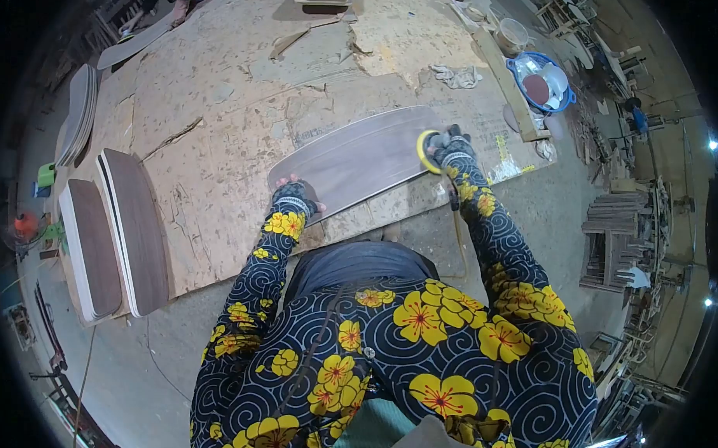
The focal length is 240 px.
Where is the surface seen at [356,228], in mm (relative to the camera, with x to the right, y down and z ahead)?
(-7, 12, 622)

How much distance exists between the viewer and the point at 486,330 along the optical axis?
0.198 m

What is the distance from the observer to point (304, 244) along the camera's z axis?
60.9 cm

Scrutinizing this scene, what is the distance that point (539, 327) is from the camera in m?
0.182

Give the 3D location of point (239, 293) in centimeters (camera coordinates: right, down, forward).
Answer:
(-19.9, 11.4, 35.2)

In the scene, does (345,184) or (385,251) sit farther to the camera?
(345,184)

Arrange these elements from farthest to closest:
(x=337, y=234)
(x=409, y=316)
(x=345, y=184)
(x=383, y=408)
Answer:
(x=337, y=234)
(x=345, y=184)
(x=409, y=316)
(x=383, y=408)

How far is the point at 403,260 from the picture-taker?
0.430 meters

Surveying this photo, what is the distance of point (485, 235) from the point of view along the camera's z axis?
38.6 cm

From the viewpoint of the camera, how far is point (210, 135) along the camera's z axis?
55.7 centimetres

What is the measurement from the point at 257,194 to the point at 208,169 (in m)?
0.171

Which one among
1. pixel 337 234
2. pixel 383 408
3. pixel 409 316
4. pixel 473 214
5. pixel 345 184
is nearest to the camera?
pixel 383 408

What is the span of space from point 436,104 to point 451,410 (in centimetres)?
74.3

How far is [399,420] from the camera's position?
0.470ft

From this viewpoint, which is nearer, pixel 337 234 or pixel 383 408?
pixel 383 408

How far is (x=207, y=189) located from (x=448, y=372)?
0.674 metres

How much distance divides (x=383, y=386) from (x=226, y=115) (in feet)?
2.355

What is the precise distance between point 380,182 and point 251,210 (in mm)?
341

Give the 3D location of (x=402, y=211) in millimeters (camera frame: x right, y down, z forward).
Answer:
(116, -35, 632)

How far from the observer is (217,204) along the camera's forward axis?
22.52 inches

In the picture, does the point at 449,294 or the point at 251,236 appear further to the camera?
the point at 251,236

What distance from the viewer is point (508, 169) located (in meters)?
0.683

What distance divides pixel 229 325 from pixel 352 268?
224 mm
